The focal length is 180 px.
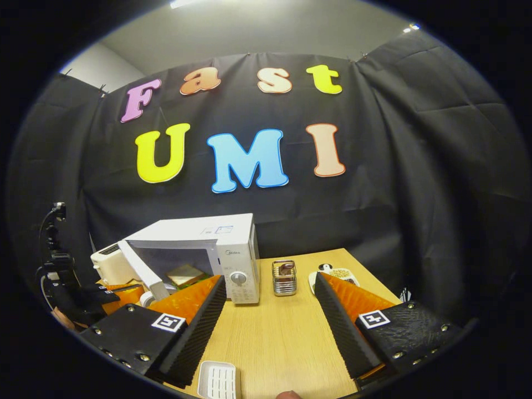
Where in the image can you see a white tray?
(216, 381)

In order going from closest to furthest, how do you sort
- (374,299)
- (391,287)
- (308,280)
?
(374,299)
(308,280)
(391,287)

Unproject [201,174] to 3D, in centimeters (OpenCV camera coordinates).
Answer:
(-29.2, -13.0, 75.9)

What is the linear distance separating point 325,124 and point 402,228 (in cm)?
69.9

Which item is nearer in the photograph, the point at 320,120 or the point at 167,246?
the point at 167,246

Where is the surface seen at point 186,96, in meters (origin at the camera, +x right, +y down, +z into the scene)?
(-0.424, -0.622, 0.727)

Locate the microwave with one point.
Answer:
[223,230]

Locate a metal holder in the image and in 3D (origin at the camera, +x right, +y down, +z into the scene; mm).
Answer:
(284, 277), at (52, 262, 475)

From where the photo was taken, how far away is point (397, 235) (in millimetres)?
685

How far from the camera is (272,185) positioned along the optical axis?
0.779 m

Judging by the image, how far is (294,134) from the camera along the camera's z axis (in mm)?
771

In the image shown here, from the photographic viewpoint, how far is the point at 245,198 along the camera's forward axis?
77.6 cm

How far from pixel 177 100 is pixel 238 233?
85.4 centimetres

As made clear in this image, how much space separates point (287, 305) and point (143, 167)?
91.0 cm

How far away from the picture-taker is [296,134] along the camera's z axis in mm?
771

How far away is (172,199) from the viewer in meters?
0.755

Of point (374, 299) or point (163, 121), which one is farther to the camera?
point (163, 121)

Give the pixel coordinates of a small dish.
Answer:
[340,273]

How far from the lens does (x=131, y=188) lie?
73.1 centimetres

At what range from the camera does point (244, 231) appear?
47.4cm

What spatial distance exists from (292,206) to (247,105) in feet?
1.964
